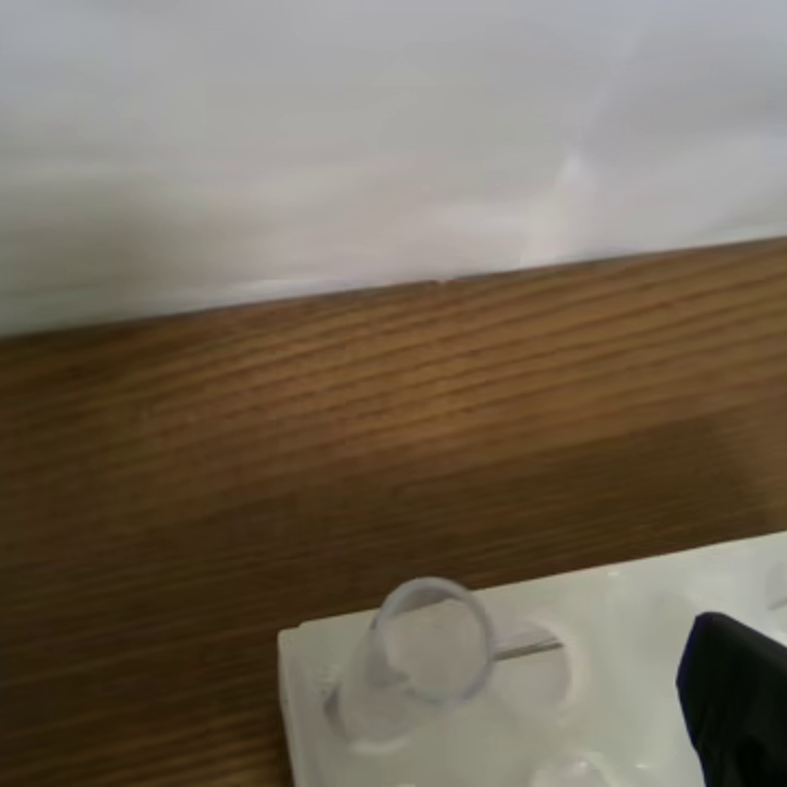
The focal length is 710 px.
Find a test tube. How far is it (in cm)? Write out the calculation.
Pixel: (420, 665)
Edge pixels: (363, 640), (464, 701)
Apparent size = √((464 - 363)² + (701 - 640)²) = 118 px
Physical size ≈ 2.1 cm
Distance from the camera = focal length · physical size / apparent size = 710 · 2.1 / 118 = 12.6 cm
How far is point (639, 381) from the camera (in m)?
0.27
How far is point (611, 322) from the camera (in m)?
0.29
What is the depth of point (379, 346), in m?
0.27
